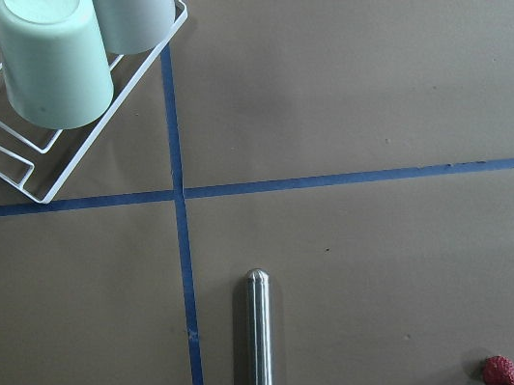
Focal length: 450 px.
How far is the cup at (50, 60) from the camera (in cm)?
28.8
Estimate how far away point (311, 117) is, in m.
0.431
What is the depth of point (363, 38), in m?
0.435
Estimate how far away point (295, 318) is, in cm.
42.7
